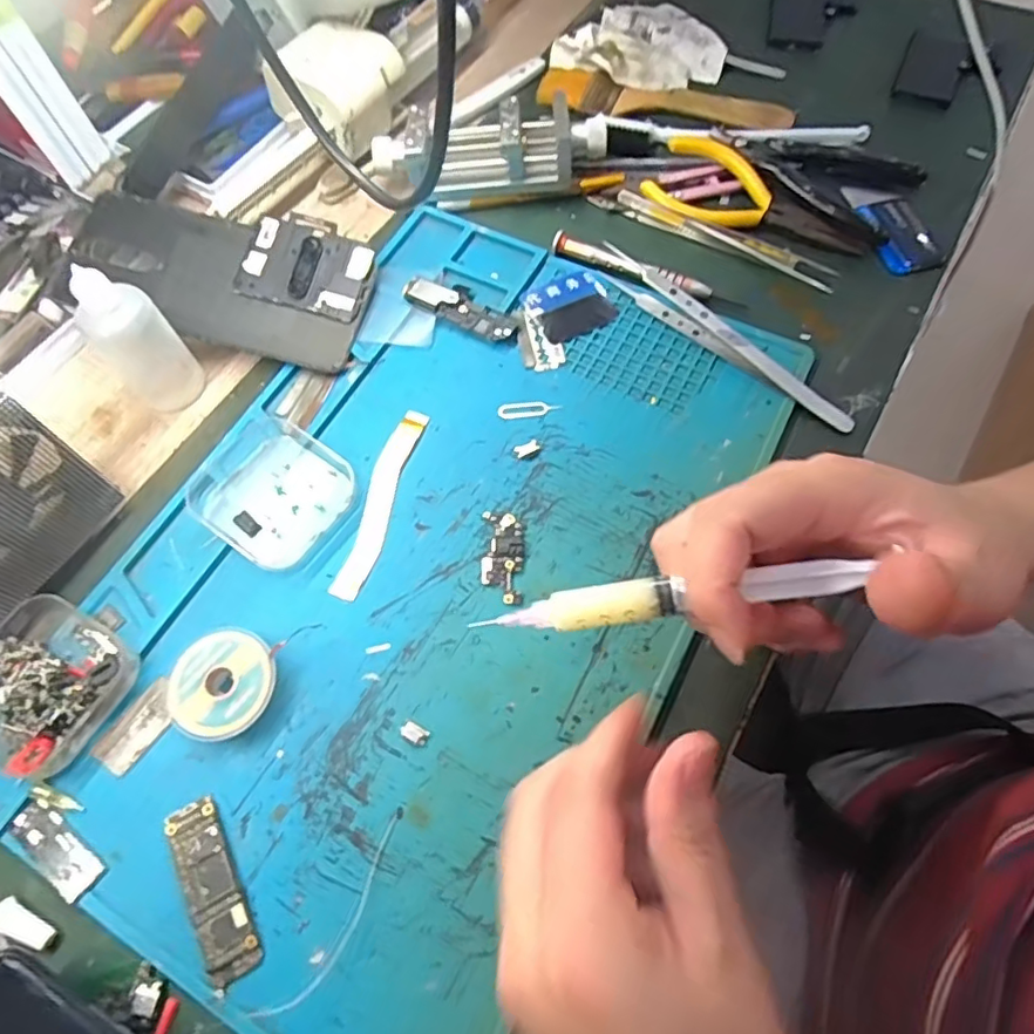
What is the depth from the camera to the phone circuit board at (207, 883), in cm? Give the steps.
Edge pixels: (184, 806), (241, 978)
Actual size across the line of sight ~ 6.9 cm
Size in pixels = sqrt((241 - 184)**2 + (978 - 806)**2) = 181 px
Focal length ~ 660 px
Distance from the camera = focal length * actual size / size in pixels = 660 * 6.9 / 181 = 25.2 cm
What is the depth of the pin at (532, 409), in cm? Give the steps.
Edge pixels: (497, 412), (558, 407)
Actual size across the line of sight ~ 3.2 cm
Size in pixels = sqrt((558 - 497)**2 + (412 - 407)**2) = 61 px
Distance from the camera = focal length * actual size / size in pixels = 660 * 3.2 / 61 = 34.6 cm
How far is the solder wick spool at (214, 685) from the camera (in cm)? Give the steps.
Edge pixels: (221, 629), (220, 741)
Actual size across the line of sight ~ 4.7 cm
Size in pixels = sqrt((221 - 220)**2 + (741 - 629)**2) = 112 px
Distance from the camera = focal length * actual size / size in pixels = 660 * 4.7 / 112 = 27.7 cm
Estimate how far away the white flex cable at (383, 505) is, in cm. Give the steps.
Edge pixels: (413, 412), (343, 601)
Actual size across the line of sight ~ 9.8 cm
Size in pixels = sqrt((413 - 343)**2 + (601 - 412)**2) = 202 px
Distance from the camera = focal length * actual size / size in pixels = 660 * 9.8 / 202 = 32.0 cm
